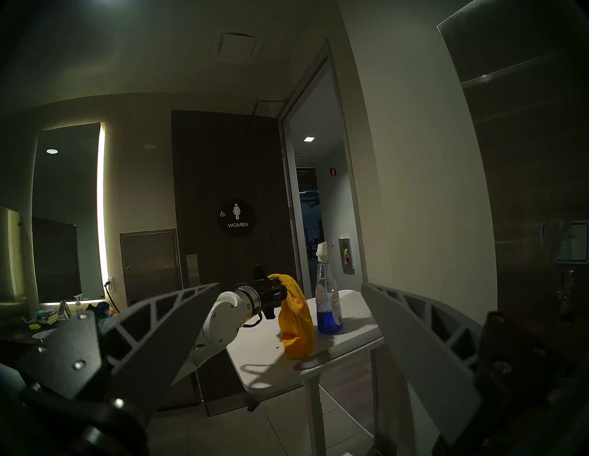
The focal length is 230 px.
measured depth of the spot at (209, 161) ... 1.70 m
the open doorway at (315, 206) minus the spot at (280, 353) depth ... 4.16 m
lens-to-spot at (258, 438) distance ... 1.26 m
the spot at (116, 279) distance to camera ... 1.54 m
